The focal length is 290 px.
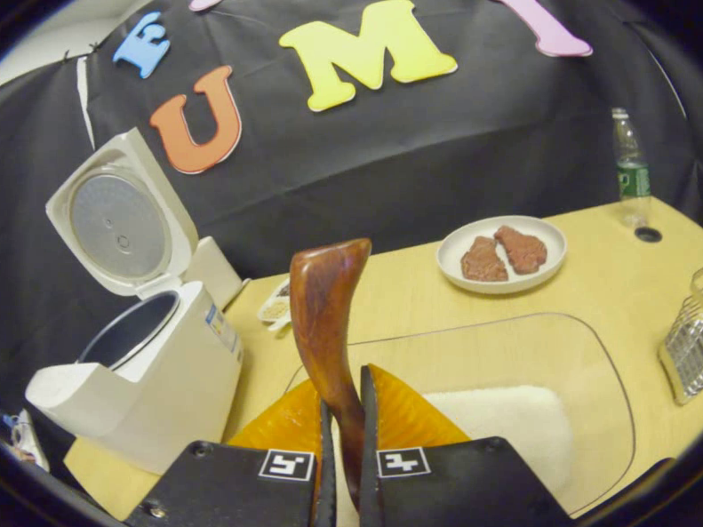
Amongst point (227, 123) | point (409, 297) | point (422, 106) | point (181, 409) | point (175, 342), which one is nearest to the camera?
point (181, 409)

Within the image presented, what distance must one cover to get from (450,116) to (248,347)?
0.645 meters

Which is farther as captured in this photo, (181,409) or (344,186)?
(344,186)

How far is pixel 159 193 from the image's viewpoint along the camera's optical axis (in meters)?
0.265

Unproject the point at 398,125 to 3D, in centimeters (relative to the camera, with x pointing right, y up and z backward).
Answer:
(10.5, 34.0, -54.9)

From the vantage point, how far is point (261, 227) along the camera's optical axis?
27.88 inches

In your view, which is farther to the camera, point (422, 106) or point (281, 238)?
point (281, 238)

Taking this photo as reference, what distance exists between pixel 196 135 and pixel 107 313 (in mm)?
748

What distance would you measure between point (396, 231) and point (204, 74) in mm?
699

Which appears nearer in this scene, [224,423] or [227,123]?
[224,423]

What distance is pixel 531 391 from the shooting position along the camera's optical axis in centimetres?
18.0

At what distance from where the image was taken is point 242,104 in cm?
55.9

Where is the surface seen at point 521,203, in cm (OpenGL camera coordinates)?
(39.4, 15.7, -56.2)

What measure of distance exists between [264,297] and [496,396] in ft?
1.636

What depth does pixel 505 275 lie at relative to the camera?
35.6 centimetres

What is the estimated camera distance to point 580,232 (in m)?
0.390

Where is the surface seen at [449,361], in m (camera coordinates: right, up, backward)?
(0.107, -0.120, -0.280)

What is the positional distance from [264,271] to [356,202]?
33.8 centimetres

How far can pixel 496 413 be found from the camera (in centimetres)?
17.7

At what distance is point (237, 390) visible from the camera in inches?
13.07

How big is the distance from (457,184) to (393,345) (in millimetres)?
439

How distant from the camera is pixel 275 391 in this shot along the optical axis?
31.6 centimetres

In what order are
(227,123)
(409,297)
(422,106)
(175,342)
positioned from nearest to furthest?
(175,342) → (409,297) → (422,106) → (227,123)
